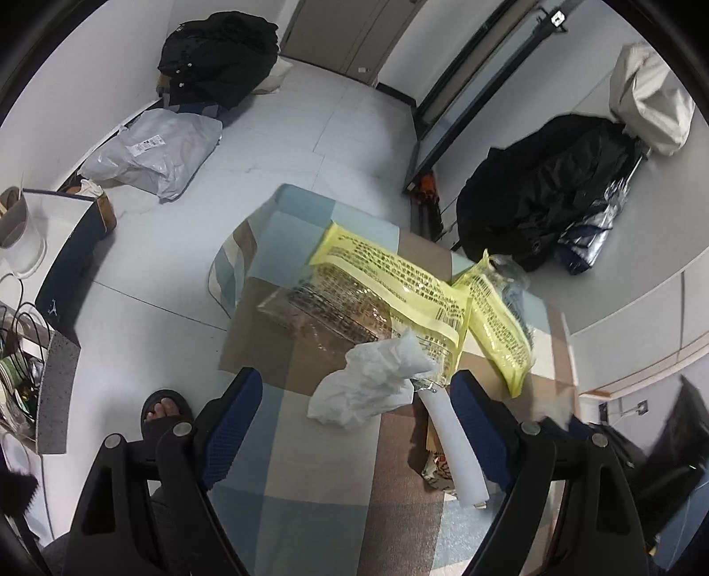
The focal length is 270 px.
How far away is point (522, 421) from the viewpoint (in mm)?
214

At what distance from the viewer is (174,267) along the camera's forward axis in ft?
1.775

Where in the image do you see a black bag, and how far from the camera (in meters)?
(541, 191), 0.365 meters

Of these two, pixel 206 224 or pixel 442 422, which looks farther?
pixel 206 224

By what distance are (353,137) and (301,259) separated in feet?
3.991

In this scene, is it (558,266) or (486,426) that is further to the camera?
(558,266)

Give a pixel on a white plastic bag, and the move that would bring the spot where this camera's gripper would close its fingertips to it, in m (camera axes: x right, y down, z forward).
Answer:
[151,155], offset (-0.525, -0.415, 0.354)

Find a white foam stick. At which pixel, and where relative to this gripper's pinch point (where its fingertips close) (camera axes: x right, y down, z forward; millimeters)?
(457,448), offset (65, 56, 13)

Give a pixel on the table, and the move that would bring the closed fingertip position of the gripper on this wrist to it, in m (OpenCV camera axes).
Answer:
(310, 510), offset (-0.023, 0.080, -0.013)

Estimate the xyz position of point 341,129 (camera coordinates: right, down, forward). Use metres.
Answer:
(-0.057, -0.834, 1.129)

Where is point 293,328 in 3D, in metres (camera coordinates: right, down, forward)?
(-0.036, 0.016, 0.162)

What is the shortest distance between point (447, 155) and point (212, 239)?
3.288 ft

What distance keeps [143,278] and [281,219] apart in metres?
0.526

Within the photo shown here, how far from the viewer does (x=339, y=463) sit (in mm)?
137

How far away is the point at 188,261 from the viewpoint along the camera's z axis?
56.3 centimetres

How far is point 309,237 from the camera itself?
197 mm

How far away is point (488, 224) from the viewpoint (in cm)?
48.0

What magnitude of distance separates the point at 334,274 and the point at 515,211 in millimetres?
422

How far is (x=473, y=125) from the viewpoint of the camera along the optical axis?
85.4 cm

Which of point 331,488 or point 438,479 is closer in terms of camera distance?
point 331,488

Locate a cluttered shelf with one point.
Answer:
(27, 355)

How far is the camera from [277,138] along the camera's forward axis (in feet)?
2.949

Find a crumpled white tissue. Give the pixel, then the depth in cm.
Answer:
(372,381), 13.5 cm
